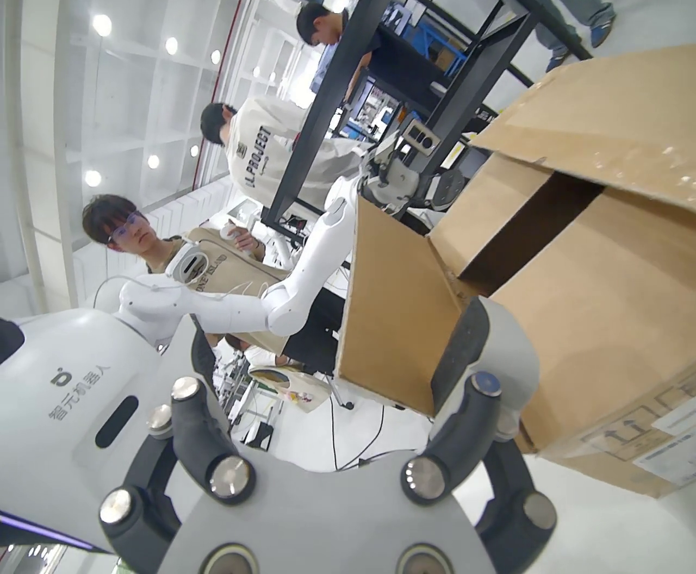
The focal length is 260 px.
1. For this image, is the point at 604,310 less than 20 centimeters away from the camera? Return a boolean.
true
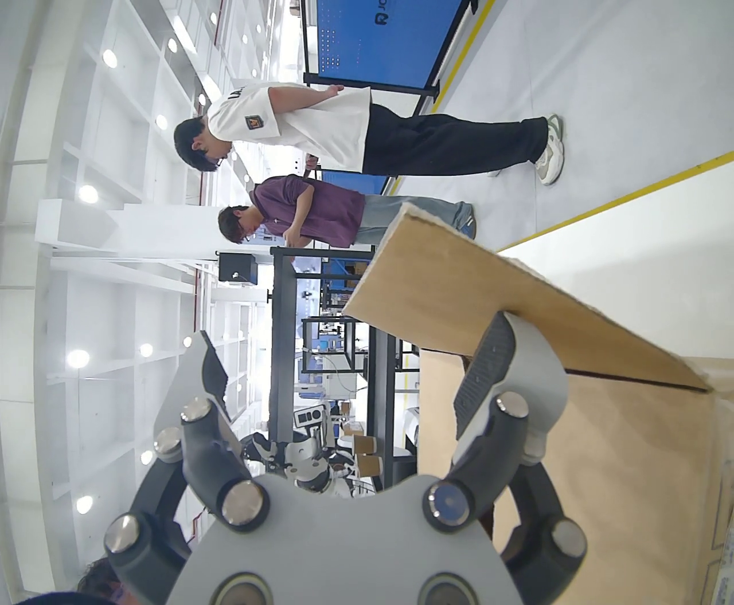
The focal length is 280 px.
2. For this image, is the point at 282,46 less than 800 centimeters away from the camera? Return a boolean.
true
